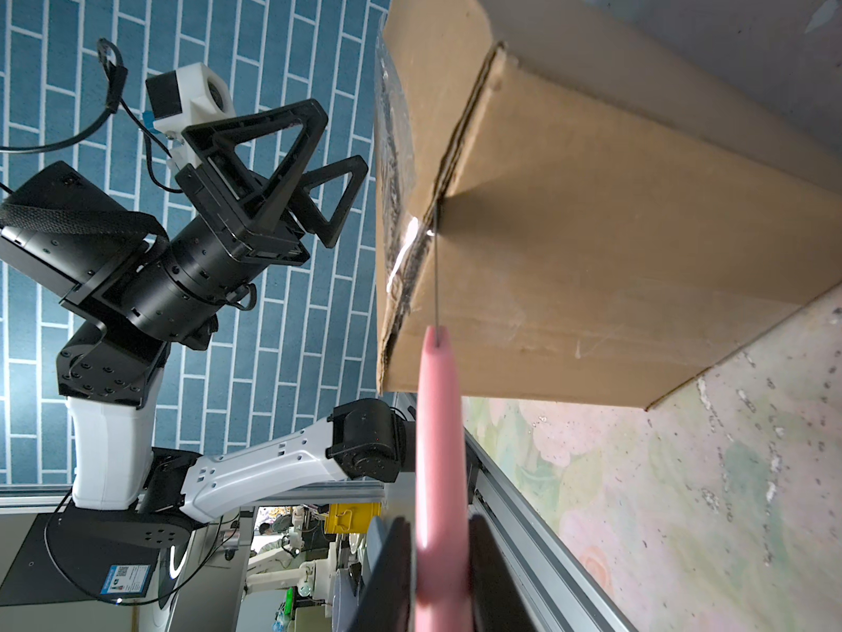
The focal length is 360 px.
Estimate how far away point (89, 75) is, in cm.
54.9
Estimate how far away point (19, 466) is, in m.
0.61
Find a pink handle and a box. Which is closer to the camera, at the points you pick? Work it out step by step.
Pink handle: pixel (442, 485), depth: about 7.5 cm
Box: pixel (645, 218), depth: about 10.0 cm
Depths: 7.5 < 10.0
Closer: pink handle
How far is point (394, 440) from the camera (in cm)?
44.6
